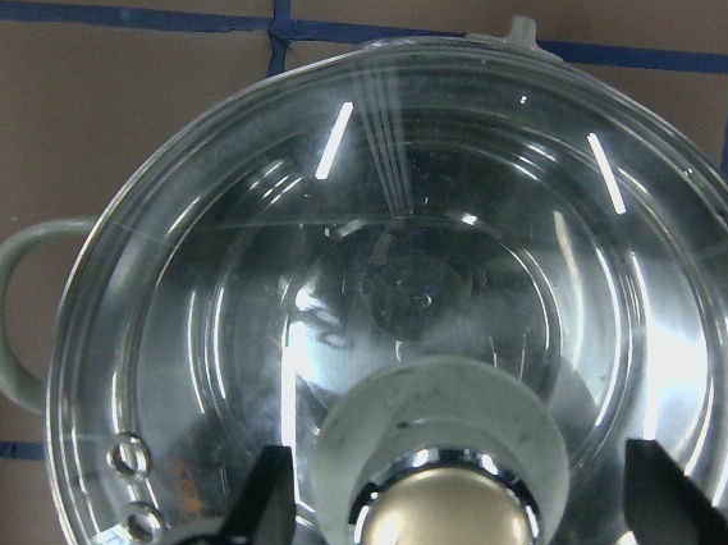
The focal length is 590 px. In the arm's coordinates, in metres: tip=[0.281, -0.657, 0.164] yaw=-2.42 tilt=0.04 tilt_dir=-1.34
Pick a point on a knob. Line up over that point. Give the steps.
Knob: pixel (442, 505)
Going straight down, the gripper lands at: (456, 460)
Offset right in the picture ≈ -0.007 m
Offset up in the picture ≈ 0.005 m (as if seen from straight overhead; perspective puts the point's pixel below the landing spot)
Picture right, in the arm's axes = (cos(yaw), sin(yaw)) = (cos(-2.42), sin(-2.42)) = (-0.751, -0.661)
Picture up, in the arm's axes = (-sin(yaw), cos(yaw)) = (0.661, -0.751)
Move = offset right × picture right + offset up × picture up = -0.007 × (-0.751, -0.661) + 0.005 × (0.661, -0.751) = (0.009, 0.001) m
Goal = tip + move = (0.281, -0.657) + (0.009, 0.001) = (0.290, -0.656) m
Length of the move = √(0.009² + 0.001²) = 0.009 m
Lined up already (within 0.02 m)? 0.009 < 0.02, so yes
